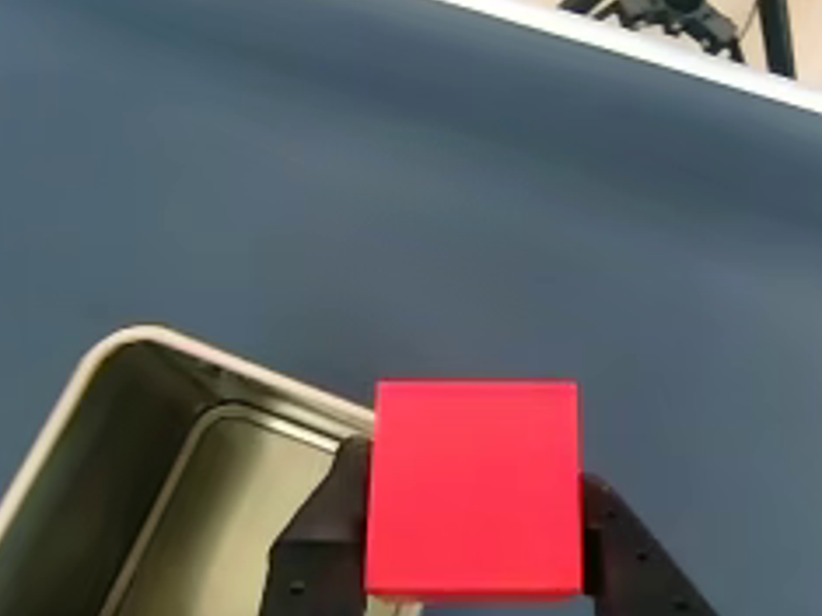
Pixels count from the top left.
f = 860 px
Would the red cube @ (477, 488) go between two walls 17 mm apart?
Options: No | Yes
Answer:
No
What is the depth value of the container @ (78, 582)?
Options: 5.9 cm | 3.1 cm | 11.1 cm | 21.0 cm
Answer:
21.0 cm
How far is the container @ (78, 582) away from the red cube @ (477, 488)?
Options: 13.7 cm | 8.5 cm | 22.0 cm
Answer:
13.7 cm
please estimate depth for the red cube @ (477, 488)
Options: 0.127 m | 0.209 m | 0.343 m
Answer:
0.127 m
